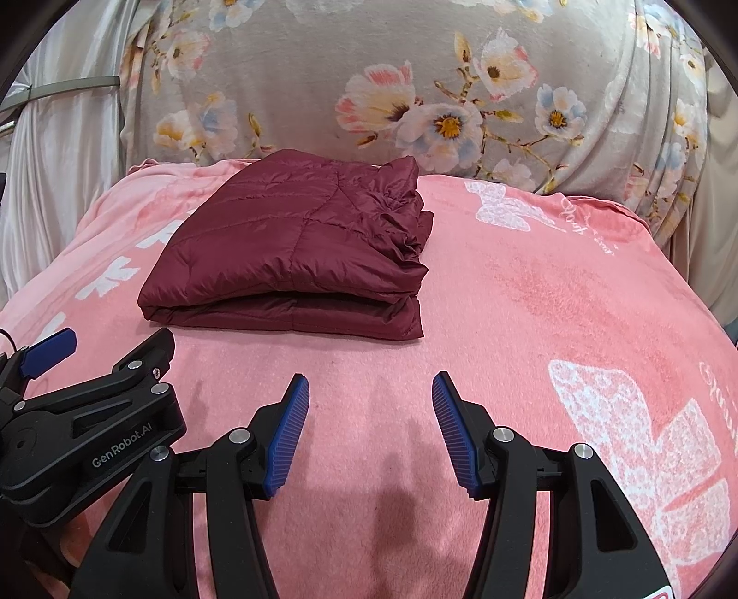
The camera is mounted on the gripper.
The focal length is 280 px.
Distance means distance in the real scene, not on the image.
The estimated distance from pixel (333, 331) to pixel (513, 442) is 16.1 centimetres.
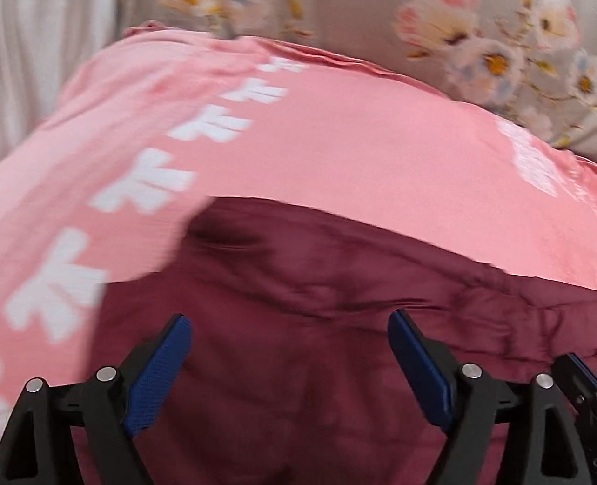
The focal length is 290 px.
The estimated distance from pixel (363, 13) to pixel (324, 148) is 38.5 centimetres.
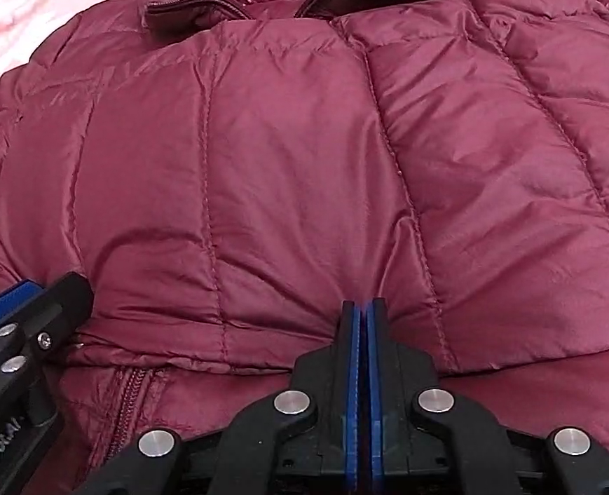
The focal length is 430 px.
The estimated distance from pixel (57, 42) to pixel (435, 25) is 29.6 centimetres.
